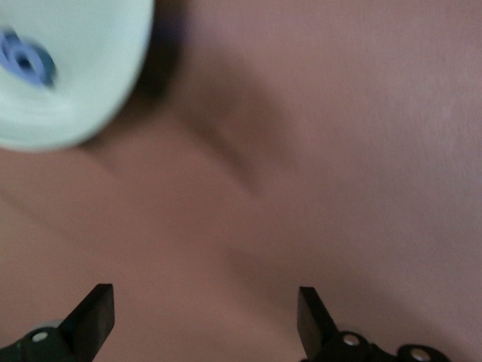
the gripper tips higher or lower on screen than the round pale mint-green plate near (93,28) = lower
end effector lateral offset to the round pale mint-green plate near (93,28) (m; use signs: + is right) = -0.06
